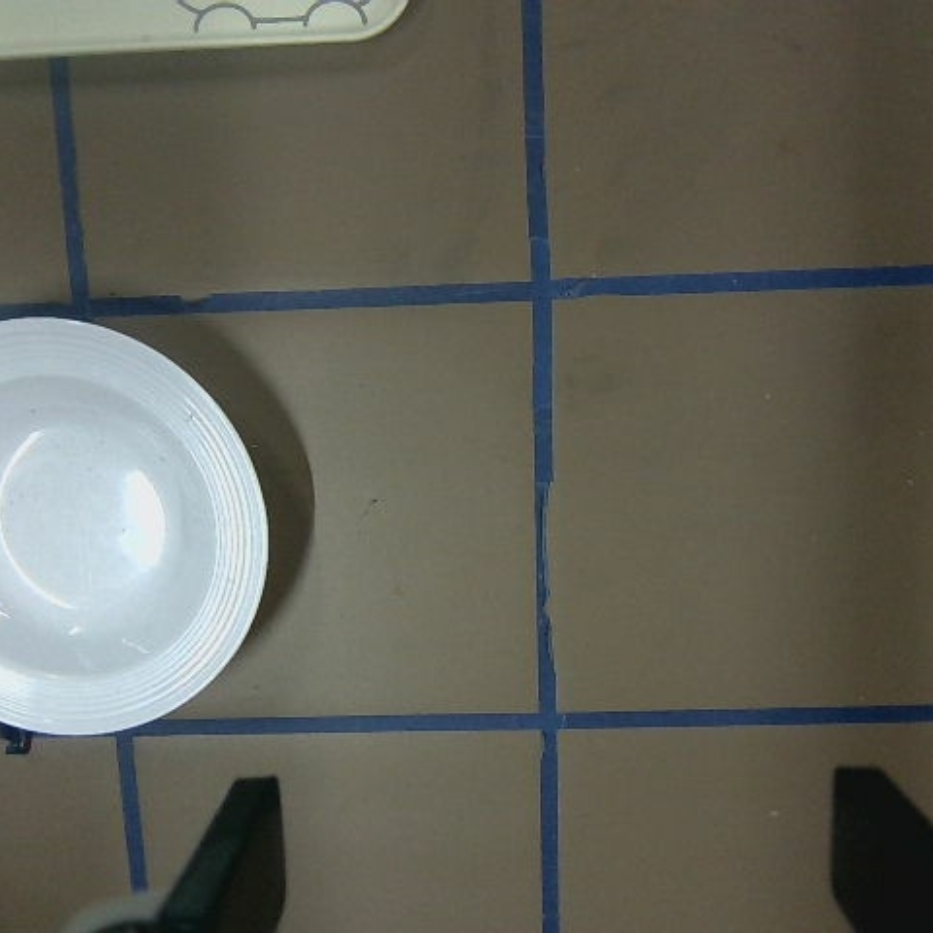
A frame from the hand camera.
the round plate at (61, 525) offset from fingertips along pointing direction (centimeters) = 33.4
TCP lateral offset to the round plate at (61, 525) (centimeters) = left by 24.5
